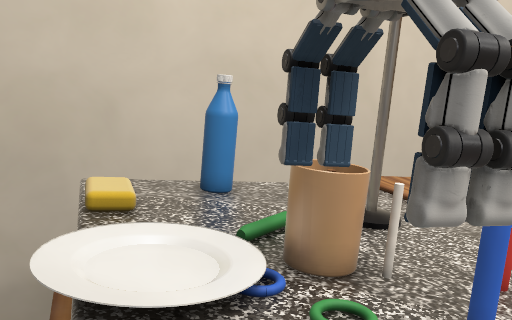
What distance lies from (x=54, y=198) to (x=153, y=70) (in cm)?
46.9

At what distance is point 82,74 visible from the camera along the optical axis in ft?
4.389

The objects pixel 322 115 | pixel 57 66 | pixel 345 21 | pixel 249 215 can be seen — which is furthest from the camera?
pixel 345 21

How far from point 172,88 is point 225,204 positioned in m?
0.649

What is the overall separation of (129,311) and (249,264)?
0.151m

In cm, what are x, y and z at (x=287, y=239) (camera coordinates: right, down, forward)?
(4.0, 10.1, 59.9)

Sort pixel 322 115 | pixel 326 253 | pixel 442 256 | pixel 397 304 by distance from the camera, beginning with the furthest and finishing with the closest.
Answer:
1. pixel 442 256
2. pixel 326 253
3. pixel 397 304
4. pixel 322 115

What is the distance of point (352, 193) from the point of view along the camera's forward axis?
561 mm

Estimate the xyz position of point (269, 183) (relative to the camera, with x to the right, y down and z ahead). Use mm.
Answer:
(32, 56, 1121)

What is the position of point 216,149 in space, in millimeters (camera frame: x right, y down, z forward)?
(-79, -21, 953)

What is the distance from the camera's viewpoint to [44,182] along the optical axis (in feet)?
4.440

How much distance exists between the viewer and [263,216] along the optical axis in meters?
0.827

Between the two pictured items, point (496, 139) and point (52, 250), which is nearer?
point (496, 139)

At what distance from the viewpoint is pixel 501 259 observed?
1.425ft

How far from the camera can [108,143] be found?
1.393 m

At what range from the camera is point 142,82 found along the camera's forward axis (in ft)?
4.579

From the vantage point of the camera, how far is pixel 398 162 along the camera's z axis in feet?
5.728

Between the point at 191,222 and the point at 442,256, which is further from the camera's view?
the point at 191,222

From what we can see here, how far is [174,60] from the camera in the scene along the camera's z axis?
1.415 metres

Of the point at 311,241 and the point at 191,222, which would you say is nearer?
the point at 311,241

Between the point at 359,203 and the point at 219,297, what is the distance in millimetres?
216

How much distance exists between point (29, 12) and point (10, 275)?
0.741 metres

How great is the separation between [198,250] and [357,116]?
116.1 cm
